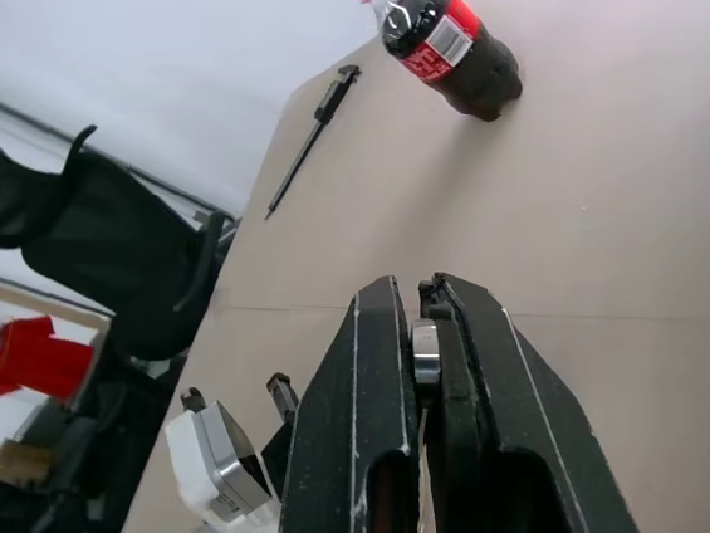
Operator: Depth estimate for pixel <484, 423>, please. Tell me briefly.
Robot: Approximately 2.4 inches.
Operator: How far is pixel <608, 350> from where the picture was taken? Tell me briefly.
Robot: Roughly 9.5 inches.
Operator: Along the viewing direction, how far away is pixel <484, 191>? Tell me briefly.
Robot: 14.4 inches from the camera.
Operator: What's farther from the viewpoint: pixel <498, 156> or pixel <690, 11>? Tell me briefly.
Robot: Pixel <498, 156> lies farther out.
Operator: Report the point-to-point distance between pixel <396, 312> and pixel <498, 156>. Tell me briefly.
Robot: That's roughly 12.7 inches.
